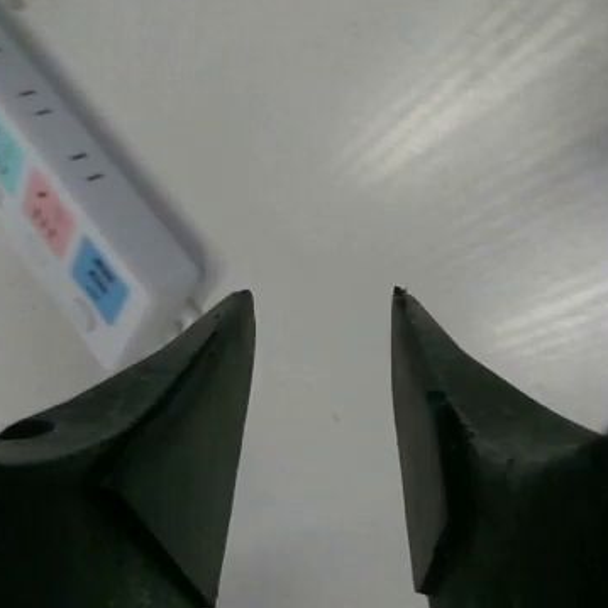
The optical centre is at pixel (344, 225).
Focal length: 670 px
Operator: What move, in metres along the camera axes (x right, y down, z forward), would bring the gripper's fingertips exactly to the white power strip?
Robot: (-0.100, -0.004, 0.145)
